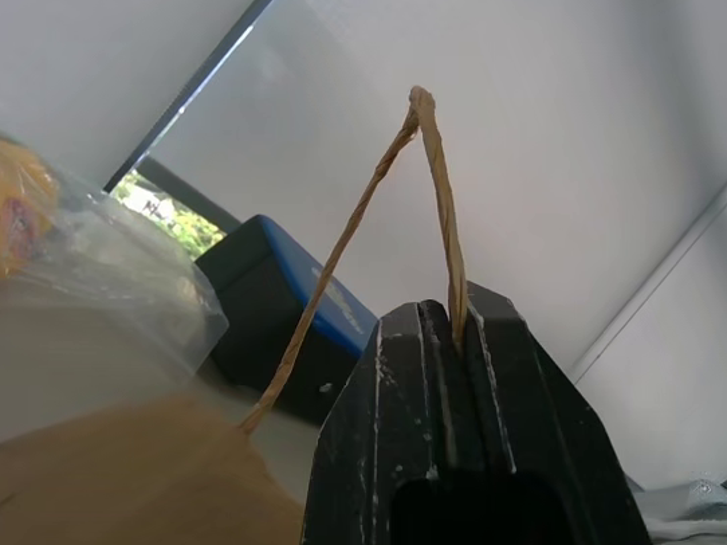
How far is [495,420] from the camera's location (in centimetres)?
5.9

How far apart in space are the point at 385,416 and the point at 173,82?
0.74m

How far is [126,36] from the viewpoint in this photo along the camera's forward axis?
2.077 feet

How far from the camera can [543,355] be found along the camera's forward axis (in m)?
0.07

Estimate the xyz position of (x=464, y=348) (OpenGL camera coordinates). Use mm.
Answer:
(14, -10, -72)

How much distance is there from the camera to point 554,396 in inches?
2.46

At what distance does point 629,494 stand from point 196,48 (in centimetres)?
75.2

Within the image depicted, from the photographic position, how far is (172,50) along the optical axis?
0.68 metres

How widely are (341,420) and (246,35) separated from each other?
0.77 meters

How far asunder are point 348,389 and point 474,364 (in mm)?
17

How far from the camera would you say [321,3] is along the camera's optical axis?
0.76 metres

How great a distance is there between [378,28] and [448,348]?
820 millimetres

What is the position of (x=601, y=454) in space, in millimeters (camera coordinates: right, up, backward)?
(27, -21, -58)

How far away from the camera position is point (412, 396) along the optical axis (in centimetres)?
6.3

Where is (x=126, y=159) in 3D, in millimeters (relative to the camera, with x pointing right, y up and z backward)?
(-321, 155, -731)

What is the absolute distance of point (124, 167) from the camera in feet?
2.42

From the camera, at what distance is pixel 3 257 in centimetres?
35.8
